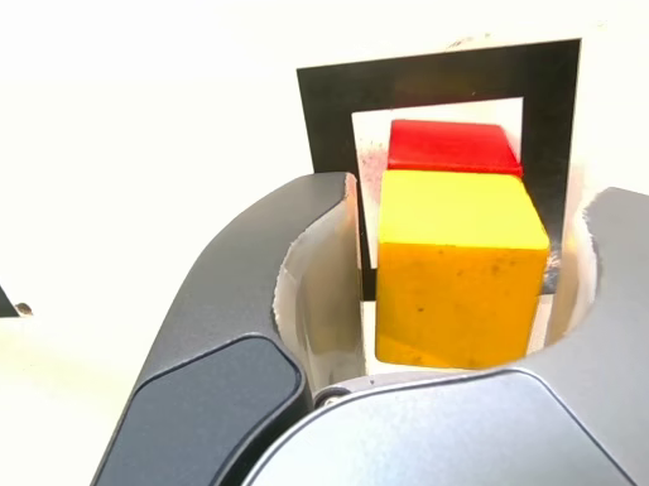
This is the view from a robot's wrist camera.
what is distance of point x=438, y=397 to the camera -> Maybe 5.9 centimeters.
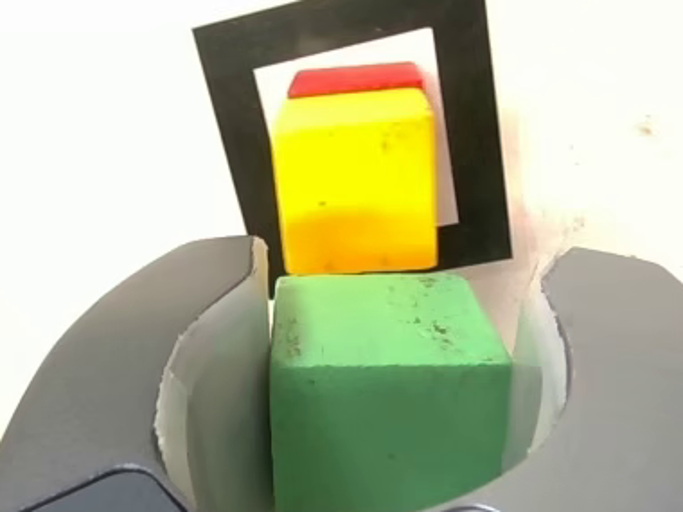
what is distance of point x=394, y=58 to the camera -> Maybe 24.9 centimeters.
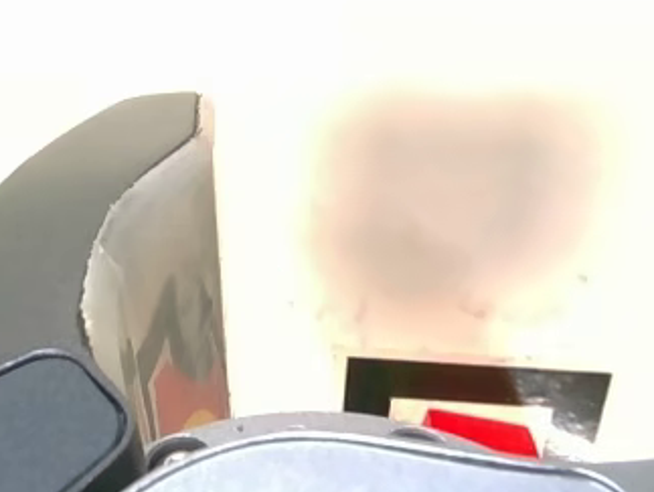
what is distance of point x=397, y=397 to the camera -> Maybe 32.2 centimeters.
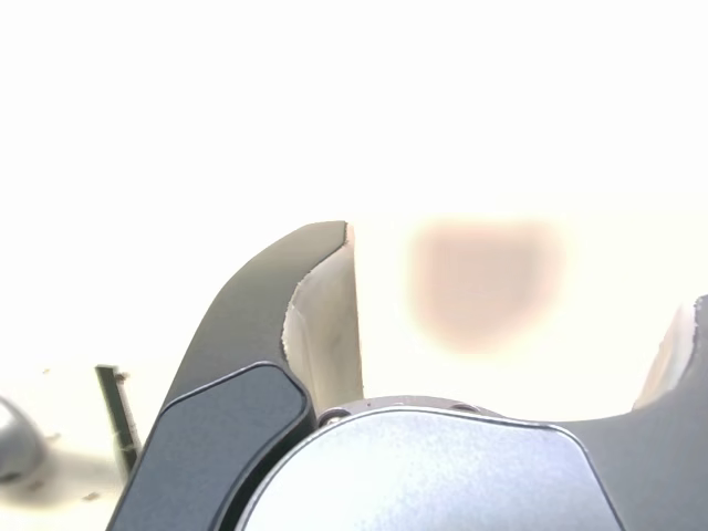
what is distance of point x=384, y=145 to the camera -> Maybe 23.6 centimeters.
